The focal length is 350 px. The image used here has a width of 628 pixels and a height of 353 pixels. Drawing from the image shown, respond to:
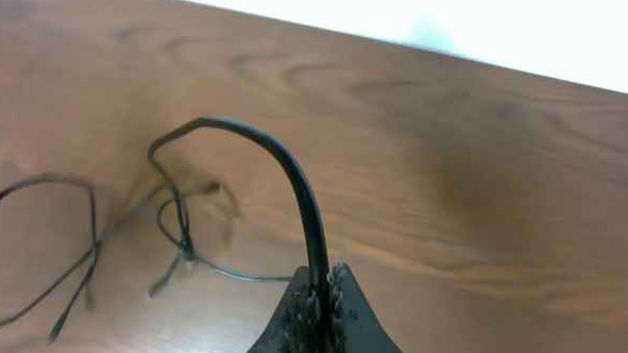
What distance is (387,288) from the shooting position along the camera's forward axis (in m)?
0.441

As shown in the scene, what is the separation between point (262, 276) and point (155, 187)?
7.72 inches

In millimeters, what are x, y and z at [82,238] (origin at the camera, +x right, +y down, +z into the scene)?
(-310, 83, 458)

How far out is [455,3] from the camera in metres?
0.461

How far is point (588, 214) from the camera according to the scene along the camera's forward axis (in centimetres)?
47.2

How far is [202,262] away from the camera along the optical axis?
45.0 centimetres

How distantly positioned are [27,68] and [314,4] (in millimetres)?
464

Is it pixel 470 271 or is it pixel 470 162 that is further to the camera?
pixel 470 162

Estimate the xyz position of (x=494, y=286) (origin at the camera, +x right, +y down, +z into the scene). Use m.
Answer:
(0.233, 0.142, 0.442)

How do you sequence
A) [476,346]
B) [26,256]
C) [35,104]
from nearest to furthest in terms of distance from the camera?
1. [476,346]
2. [26,256]
3. [35,104]

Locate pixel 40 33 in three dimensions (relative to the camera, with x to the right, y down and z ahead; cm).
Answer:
(-45.0, -23.6, 56.2)

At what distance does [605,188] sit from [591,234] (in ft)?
0.243

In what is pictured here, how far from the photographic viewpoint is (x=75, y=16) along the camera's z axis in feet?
1.879

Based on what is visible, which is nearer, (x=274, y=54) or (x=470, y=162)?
(x=470, y=162)

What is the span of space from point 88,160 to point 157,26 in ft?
0.808

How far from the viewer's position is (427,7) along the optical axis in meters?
0.479

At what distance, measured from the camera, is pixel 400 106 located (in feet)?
1.712

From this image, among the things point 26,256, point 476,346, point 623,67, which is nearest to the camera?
point 476,346

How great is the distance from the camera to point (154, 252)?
0.454 meters

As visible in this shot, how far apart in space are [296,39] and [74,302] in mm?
487

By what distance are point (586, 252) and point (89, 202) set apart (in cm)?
67.7

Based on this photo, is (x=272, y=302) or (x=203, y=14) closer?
(x=272, y=302)

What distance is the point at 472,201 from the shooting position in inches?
18.78
